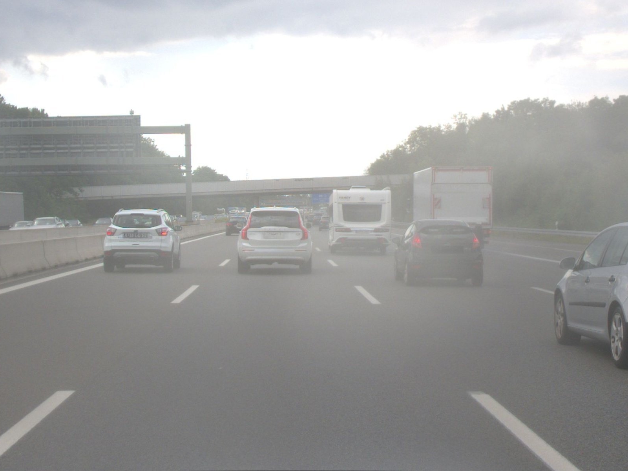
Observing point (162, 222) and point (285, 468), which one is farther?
point (162, 222)

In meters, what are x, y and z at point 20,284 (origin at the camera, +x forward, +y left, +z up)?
(28.39, 6.22, -1.03)

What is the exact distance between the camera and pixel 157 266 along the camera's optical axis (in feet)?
111

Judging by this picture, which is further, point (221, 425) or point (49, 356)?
point (49, 356)

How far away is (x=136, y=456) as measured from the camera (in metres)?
8.49

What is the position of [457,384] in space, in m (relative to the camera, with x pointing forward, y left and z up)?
(12.18, -1.29, -1.34)

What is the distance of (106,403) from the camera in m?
10.8

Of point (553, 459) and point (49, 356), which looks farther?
point (49, 356)

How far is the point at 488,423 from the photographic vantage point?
9978 mm

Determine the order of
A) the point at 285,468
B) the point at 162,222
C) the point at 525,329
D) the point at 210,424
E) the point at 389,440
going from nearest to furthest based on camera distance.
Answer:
the point at 285,468, the point at 389,440, the point at 210,424, the point at 525,329, the point at 162,222

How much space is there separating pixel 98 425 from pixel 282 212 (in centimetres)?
2364

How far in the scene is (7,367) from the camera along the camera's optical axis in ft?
44.0

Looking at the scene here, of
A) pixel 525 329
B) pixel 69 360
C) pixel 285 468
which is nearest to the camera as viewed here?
pixel 285 468

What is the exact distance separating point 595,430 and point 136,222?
24.7 meters

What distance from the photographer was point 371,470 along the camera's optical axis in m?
8.04

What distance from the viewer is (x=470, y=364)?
13.9 m

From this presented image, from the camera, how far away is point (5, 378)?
12371 millimetres

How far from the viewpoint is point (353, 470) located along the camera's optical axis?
8.14 m

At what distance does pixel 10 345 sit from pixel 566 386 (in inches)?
263

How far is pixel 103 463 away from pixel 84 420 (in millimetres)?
1715

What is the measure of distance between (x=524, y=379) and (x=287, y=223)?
2093 centimetres

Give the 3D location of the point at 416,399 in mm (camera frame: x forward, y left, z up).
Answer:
(11209, -855, -1359)

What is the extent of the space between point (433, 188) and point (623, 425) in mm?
44629
